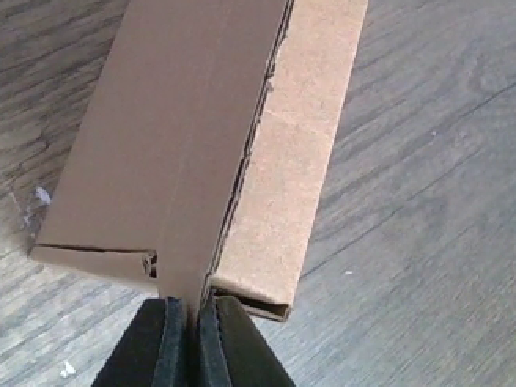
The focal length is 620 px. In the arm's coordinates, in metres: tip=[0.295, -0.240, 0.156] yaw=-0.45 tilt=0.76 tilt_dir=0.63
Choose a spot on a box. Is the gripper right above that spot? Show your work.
Box: pixel (189, 189)
Going straight down, the gripper lands at: (29, 285)
Gap right in the picture ≈ 0.009 m
Gap up in the picture ≈ 0.024 m
Picture right, in the arm's axes = (cos(yaw), sin(yaw)) = (cos(-0.45), sin(-0.45)) = (0.900, -0.435)
Picture up, in the arm's axes = (-sin(yaw), cos(yaw)) = (0.435, 0.900)
Move = gap right × picture right + gap up × picture up = 0.009 × (0.900, -0.435) + 0.024 × (0.435, 0.900) = (0.019, 0.018) m
New position = tip + move = (0.295, -0.240) + (0.019, 0.018) = (0.314, -0.222) m
Distance to move = √(0.019² + 0.018²) = 0.026 m
Lined up (within 0.02 m)? 0.026 ≥ 0.02, so no
